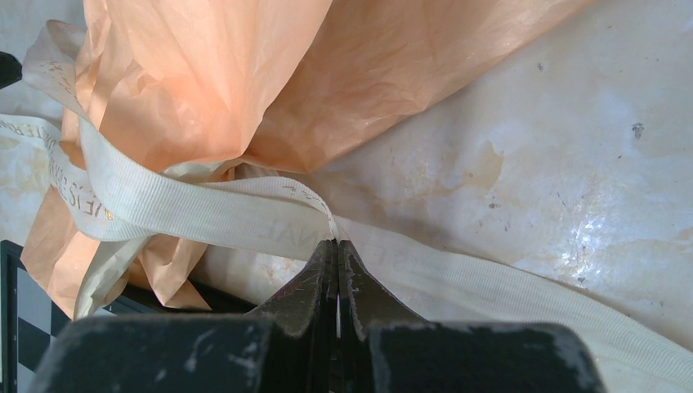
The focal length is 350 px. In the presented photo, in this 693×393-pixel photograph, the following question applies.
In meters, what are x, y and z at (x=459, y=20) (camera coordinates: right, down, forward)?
(0.043, -0.068, 0.134)

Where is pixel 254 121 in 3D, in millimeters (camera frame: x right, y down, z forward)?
(-32, -27, 124)

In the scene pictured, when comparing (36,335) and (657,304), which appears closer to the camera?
(657,304)

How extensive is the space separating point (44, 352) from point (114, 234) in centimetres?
16.4

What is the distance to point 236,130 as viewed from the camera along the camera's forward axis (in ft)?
0.441

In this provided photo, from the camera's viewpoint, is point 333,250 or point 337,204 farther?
point 337,204

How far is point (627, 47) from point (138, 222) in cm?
19.9

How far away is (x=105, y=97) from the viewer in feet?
0.491

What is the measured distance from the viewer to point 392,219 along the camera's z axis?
175mm

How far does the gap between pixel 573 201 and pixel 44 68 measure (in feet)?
0.807

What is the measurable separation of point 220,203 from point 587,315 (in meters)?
0.159

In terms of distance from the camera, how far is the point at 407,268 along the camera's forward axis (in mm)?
174

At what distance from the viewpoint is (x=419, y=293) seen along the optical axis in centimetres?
17.4

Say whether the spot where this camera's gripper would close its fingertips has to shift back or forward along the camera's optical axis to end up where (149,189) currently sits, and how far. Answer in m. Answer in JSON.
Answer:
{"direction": "back", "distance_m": 0.019}

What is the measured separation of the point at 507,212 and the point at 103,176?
0.167 metres

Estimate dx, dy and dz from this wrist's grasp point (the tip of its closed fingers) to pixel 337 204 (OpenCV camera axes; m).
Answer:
(-0.001, -0.018, 0.036)

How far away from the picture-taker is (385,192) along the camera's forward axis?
175 mm

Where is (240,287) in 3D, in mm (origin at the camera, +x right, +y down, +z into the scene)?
(-64, 54, 214)

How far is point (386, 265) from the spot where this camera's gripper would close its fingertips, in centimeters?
4.0

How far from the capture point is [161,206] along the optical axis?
0.437 feet

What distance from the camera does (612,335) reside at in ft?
0.476

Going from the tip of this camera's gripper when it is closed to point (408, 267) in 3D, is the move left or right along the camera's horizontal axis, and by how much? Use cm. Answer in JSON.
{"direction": "right", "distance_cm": 3.4}

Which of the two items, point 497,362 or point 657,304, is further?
point 657,304

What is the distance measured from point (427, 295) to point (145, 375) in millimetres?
157

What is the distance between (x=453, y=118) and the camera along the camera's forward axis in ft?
0.525

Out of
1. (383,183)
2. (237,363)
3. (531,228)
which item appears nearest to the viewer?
(237,363)

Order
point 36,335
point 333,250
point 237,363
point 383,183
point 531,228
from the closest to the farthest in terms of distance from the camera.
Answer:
point 237,363, point 333,250, point 531,228, point 383,183, point 36,335
